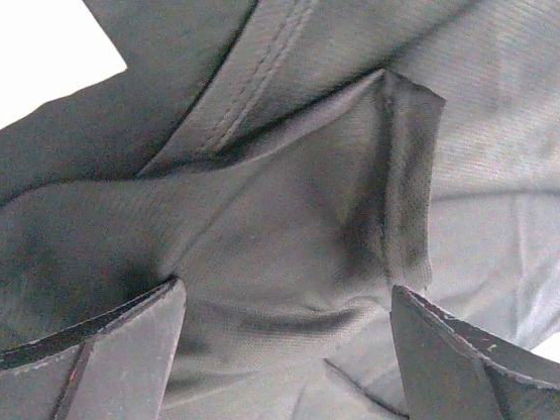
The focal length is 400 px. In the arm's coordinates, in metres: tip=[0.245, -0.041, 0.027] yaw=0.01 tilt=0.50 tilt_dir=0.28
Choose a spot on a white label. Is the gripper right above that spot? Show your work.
White label: pixel (45, 49)
Where the gripper would land: (266, 260)
Gap right in the image ≈ -0.048 m
Gap up in the image ≈ 0.087 m
Image right, in the arm's axes = (cos(yaw), sin(yaw)) = (cos(0.01), sin(0.01)) = (1.000, 0.010)
Image up, in the arm's axes = (-sin(yaw), cos(yaw)) = (-0.010, 1.000)
Move = gap right · image right + gap up · image up = -0.048 · (1.000, 0.010) + 0.087 · (-0.010, 1.000) = (-0.049, 0.087) m
New position = tip + move = (0.245, -0.041) + (-0.049, 0.087) = (0.196, 0.046) m
Distance to move = √((-0.049)² + 0.087²) = 0.100 m
Lined up (within 0.02 m)? 0.100 ≥ 0.02, so no
